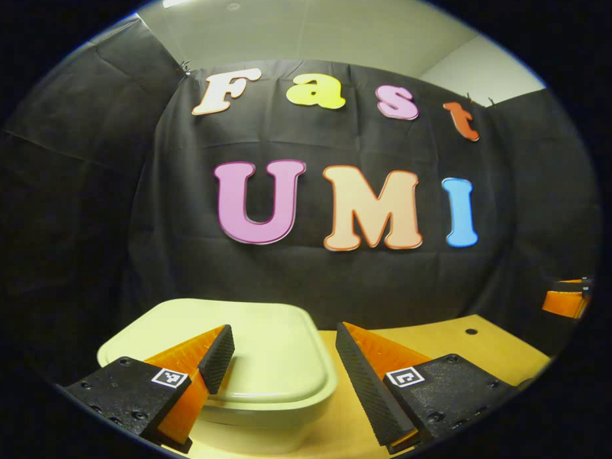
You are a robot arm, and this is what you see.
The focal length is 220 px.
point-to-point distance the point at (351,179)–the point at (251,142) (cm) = 36
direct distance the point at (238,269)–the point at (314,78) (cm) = 91
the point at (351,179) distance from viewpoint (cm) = 64
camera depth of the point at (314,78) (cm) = 66
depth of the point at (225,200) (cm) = 64
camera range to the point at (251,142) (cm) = 64
